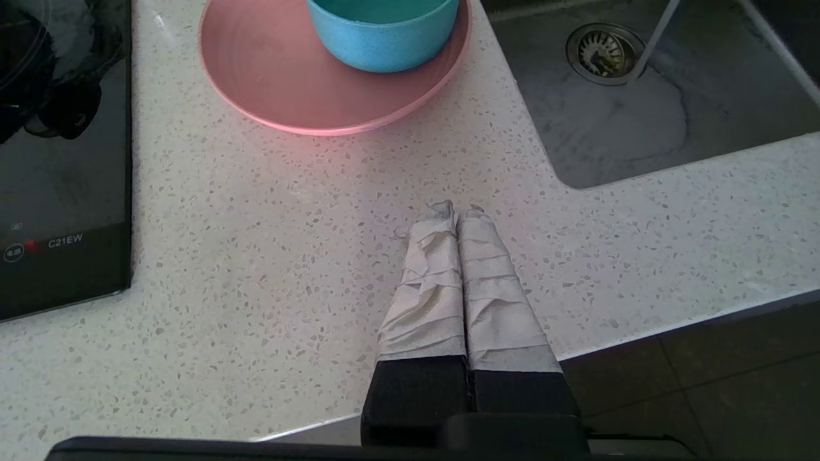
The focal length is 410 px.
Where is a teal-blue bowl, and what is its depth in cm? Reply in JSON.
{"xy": [383, 29], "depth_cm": 26.1}
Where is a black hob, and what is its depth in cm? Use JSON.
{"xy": [58, 167], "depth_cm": 29.4}
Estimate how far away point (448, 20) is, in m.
0.279
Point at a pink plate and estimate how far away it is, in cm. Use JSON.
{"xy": [289, 83], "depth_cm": 31.1}
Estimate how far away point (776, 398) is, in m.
1.102
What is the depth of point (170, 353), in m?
0.255
